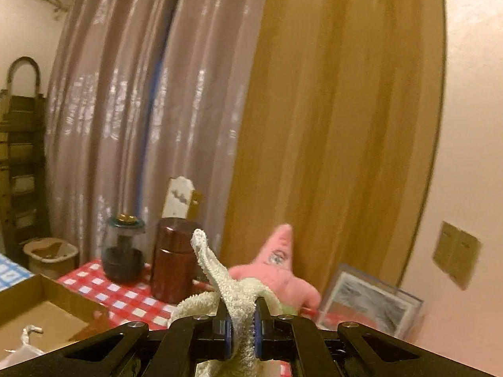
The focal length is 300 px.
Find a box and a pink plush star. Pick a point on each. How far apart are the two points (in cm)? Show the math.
Box: pixel (36, 301), depth ≈ 53.4 cm
Pink plush star: pixel (271, 267), depth ≈ 66.1 cm
Difference across the image ≈ 53.4 cm
Depth difference = 66.1 − 53.4 = 12.7 cm
Distance = √(difference across the image² + depth difference²) = √(53.4² + 12.7²) = 54.9 cm
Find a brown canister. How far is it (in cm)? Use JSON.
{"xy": [174, 258], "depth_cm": 67.2}
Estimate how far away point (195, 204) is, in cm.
123.4
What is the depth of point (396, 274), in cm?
70.2
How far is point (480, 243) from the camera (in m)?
0.362
